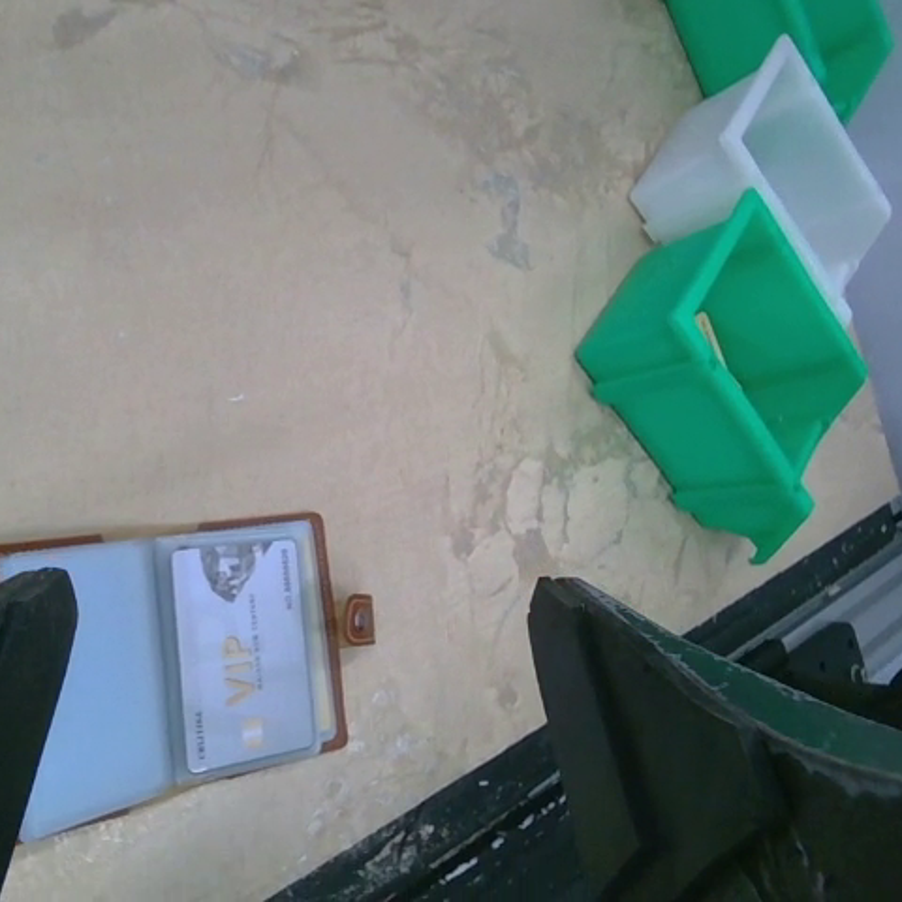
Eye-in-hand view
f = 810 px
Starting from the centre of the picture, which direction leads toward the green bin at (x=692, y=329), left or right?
right
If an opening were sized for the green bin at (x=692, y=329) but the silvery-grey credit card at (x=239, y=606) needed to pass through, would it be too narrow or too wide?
too wide
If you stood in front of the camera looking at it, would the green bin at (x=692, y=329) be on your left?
yes
